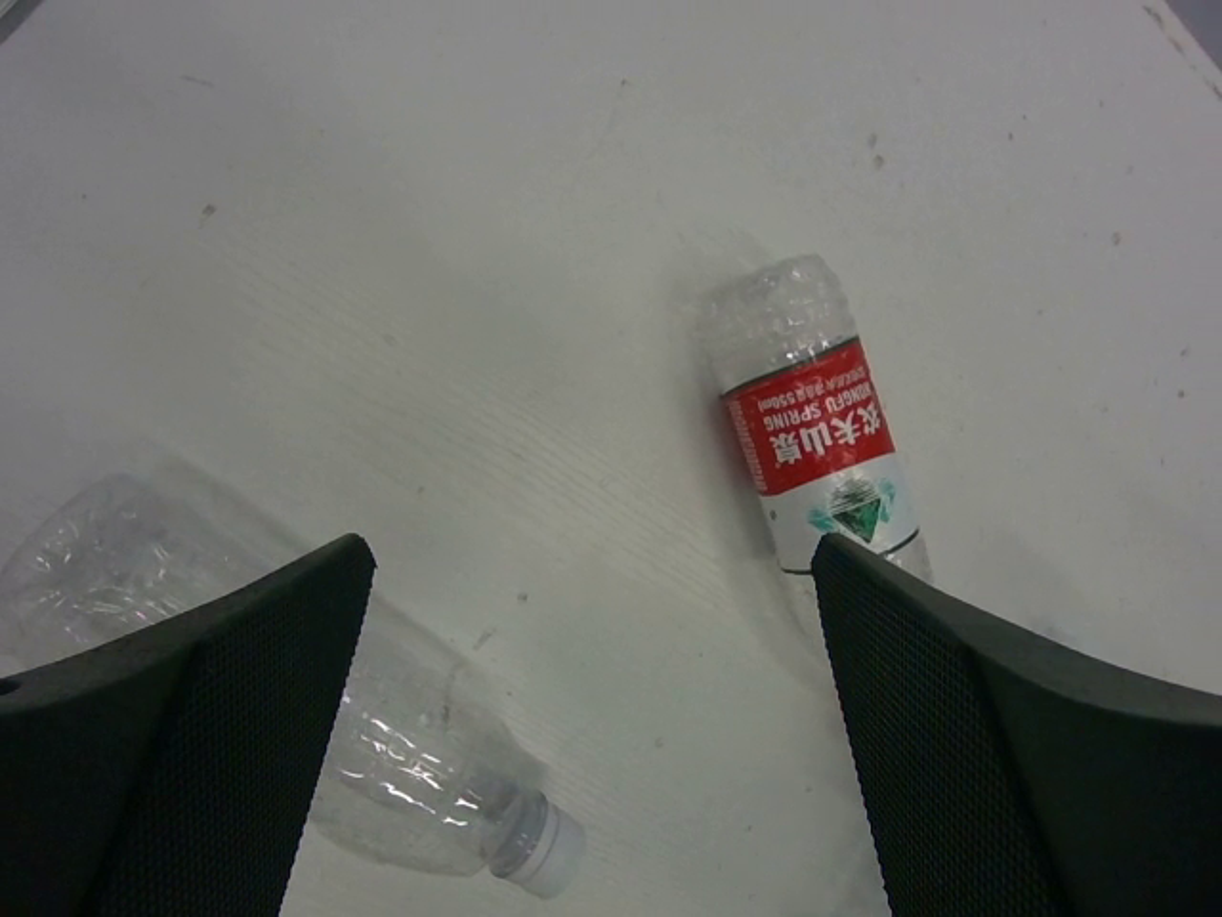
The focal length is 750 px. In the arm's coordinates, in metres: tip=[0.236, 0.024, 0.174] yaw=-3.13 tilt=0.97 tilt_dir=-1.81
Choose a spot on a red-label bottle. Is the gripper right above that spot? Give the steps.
Red-label bottle: pixel (804, 430)
Spot straight below the gripper: (455, 556)
Error right in the picture ≈ 0.130 m
Error up in the picture ≈ 0.051 m
Picture right, in the arm's axes = (cos(yaw), sin(yaw)) = (cos(-3.13), sin(-3.13)) = (-1.000, -0.012)
Picture up, in the arm's axes = (-sin(yaw), cos(yaw)) = (0.012, -1.000)
Move = error right · picture right + error up · picture up = 0.130 · (-1.000, -0.012) + 0.051 · (0.012, -1.000) = (-0.129, -0.053) m
Goal = tip + move = (0.236, 0.024) + (-0.129, -0.053) = (0.107, -0.029) m
Distance to move = √((-0.129)² + (-0.053)²) = 0.139 m
Lined up (within 0.02 m)? 0.139 ≥ 0.02, so no
